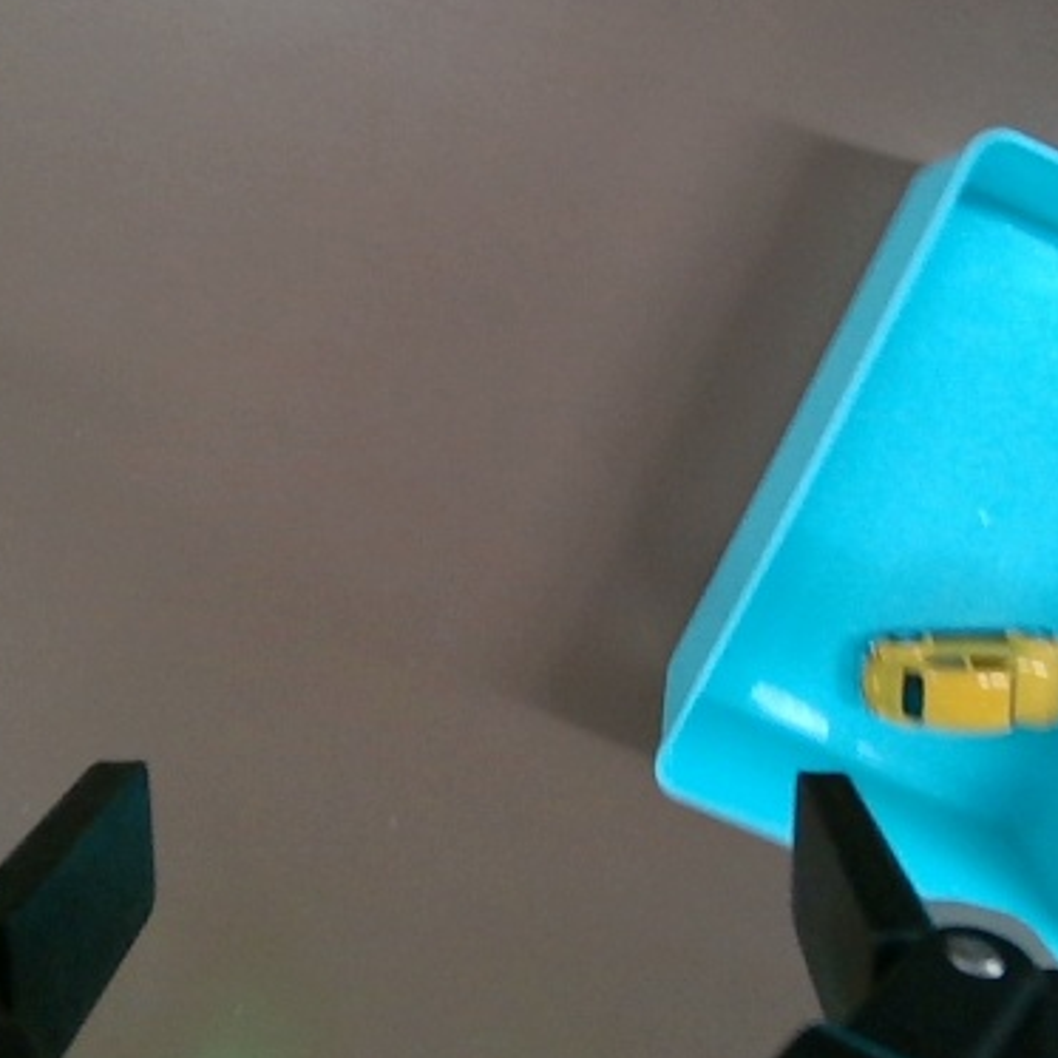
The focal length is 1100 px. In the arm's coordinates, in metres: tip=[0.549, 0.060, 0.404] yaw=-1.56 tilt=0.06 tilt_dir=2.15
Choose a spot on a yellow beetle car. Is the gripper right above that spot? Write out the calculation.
Yellow beetle car: at (948, 682)
Spot straight below the gripper: (564, 395)
Error right in the picture: about 0.190 m
Error up in the picture: about -0.140 m
Picture right, in the arm's axes = (cos(yaw), sin(yaw)) = (cos(-1.56), sin(-1.56)) = (0.011, -1.000)
Picture up, in the arm's axes = (-sin(yaw), cos(yaw)) = (1.000, 0.011)
Move = error right * picture right + error up * picture up = 0.190 * (0.011, -1.000) + (-0.140) * (1.000, 0.011) = (-0.138, -0.192) m
Goal = tip + move = (0.549, 0.060) + (-0.138, -0.192) = (0.411, -0.132) m
Distance to move = sqrt((-0.138)^2 + (-0.192)^2) = 0.236 m
Lined up (within 0.02 m)? 0.236 >= 0.02, so no
